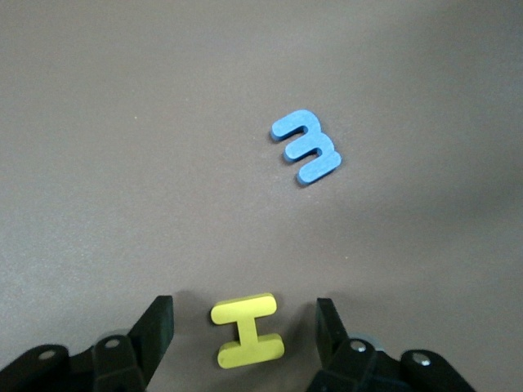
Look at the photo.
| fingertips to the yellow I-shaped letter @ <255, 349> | 0.02 m |
